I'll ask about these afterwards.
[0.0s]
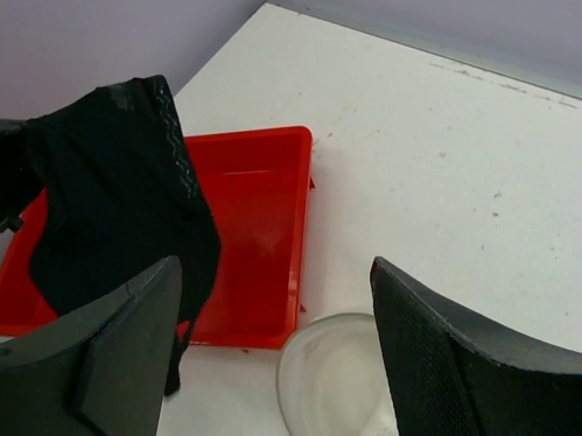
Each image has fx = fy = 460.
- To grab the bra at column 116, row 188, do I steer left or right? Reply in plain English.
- For the bra at column 116, row 188, it's left.
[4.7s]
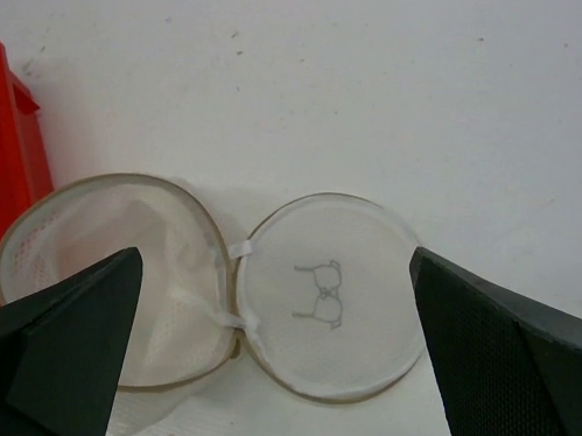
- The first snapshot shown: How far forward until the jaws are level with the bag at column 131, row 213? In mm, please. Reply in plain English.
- Around 139mm forward.
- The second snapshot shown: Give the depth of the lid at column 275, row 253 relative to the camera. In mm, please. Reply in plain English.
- 378mm.
